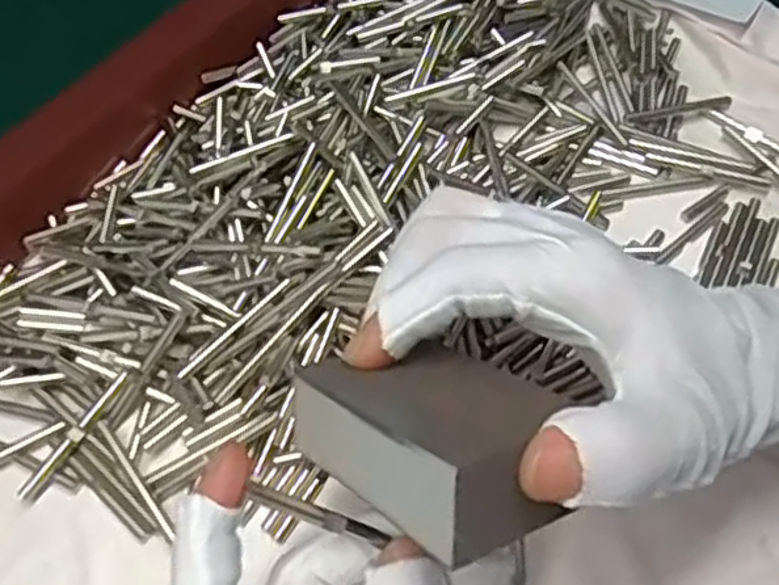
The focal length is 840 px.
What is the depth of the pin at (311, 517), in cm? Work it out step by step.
Edge pixels: (246, 489), (389, 543)
Physical span ~ 3.9 cm
Span in the image = sqrt((389 - 246)**2 + (543 - 489)**2) = 153 px
Depth = focal length * physical span / span in the image = 840 * 3.9 / 153 = 21.4 cm
